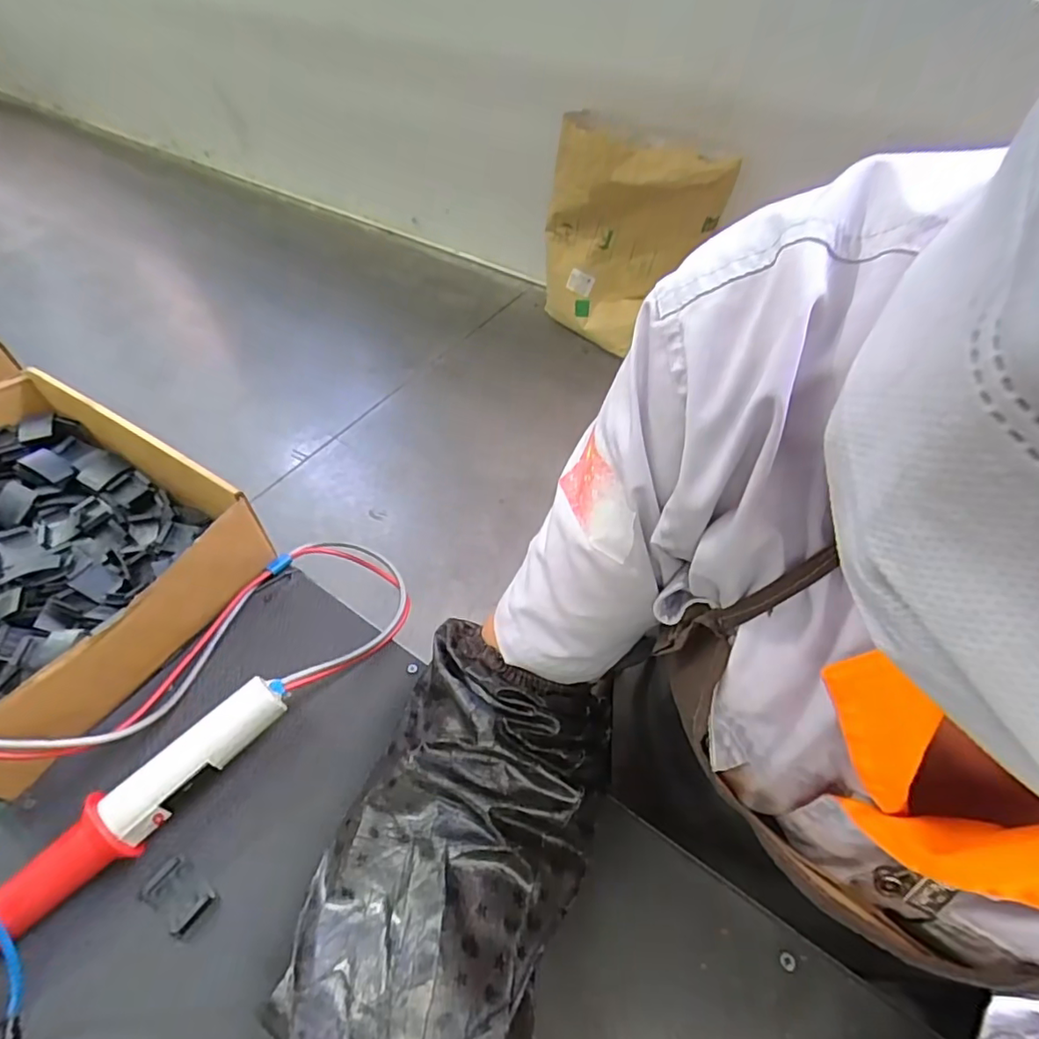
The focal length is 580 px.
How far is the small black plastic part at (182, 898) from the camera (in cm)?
32.3
